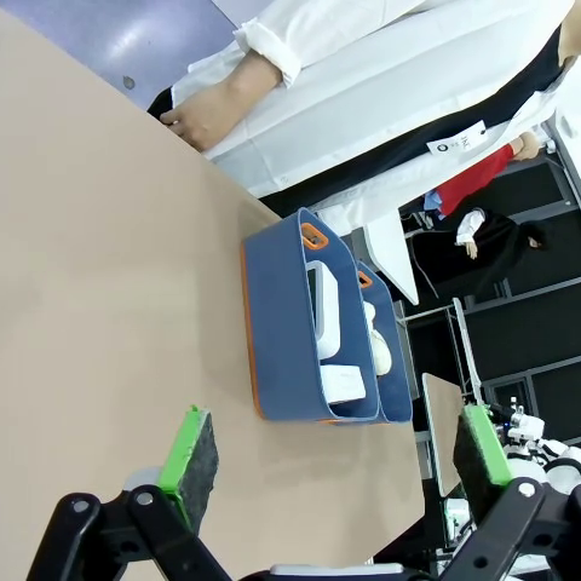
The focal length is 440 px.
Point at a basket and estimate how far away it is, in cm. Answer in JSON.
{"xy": [281, 316], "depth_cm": 52.0}
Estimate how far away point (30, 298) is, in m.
0.28
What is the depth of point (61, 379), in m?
0.29
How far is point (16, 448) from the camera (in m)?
0.23
